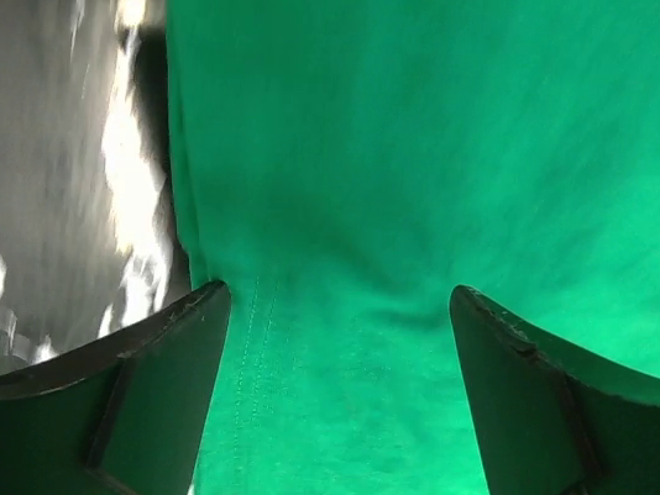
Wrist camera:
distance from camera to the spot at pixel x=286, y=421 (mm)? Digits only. 188
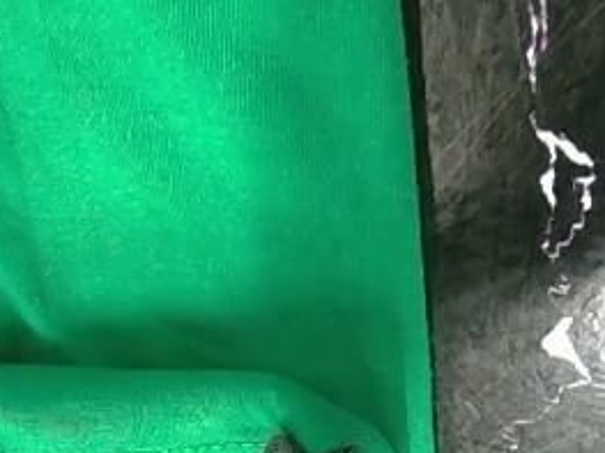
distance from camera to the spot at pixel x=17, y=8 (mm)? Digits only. 153
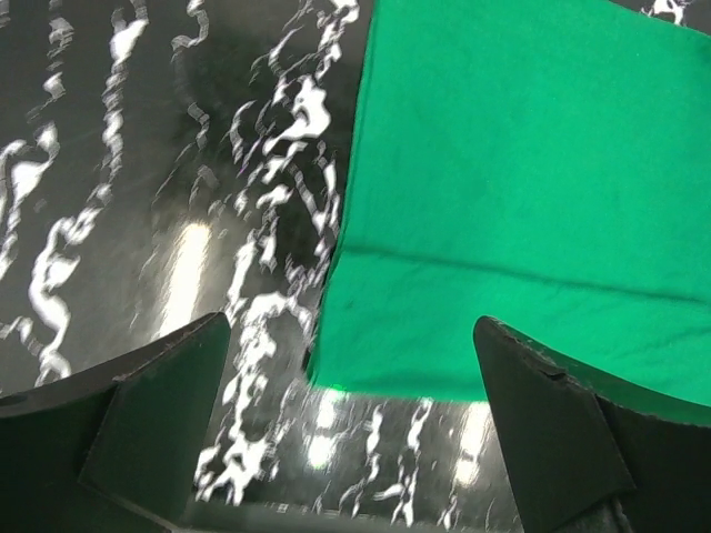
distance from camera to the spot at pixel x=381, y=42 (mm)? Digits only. 306
